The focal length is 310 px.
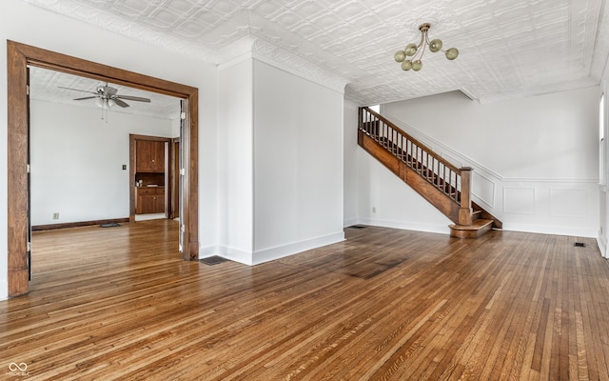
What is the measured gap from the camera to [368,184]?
7.59m

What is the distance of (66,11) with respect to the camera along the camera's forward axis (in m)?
3.12

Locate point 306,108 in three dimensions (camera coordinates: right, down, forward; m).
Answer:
(0.04, -1.29, 4.91)

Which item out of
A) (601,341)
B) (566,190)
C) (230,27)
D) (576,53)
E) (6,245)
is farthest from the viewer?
(566,190)

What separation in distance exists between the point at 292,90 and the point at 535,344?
13.0 ft

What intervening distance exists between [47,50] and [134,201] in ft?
18.6

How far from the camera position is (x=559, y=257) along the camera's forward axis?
4379 mm

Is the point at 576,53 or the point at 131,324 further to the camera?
the point at 576,53

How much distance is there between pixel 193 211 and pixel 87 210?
4.76m

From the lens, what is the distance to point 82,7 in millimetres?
3137

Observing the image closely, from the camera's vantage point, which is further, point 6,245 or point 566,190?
point 566,190

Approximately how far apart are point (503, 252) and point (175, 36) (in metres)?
5.38

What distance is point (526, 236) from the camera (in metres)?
5.94

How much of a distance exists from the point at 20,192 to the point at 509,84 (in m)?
7.44

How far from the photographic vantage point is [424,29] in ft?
12.1

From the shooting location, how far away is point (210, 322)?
93.9 inches

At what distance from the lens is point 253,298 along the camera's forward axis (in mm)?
2885

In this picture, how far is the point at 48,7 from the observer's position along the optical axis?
3.02 m

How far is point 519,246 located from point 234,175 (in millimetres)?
4660

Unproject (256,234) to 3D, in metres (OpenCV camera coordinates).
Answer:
(-0.63, 0.58, 4.12)

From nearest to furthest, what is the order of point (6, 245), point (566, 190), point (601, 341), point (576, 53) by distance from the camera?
point (601, 341)
point (6, 245)
point (576, 53)
point (566, 190)

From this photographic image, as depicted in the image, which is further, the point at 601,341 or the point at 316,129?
the point at 316,129

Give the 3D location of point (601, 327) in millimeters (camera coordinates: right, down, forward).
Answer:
(2176, 999, 2299)
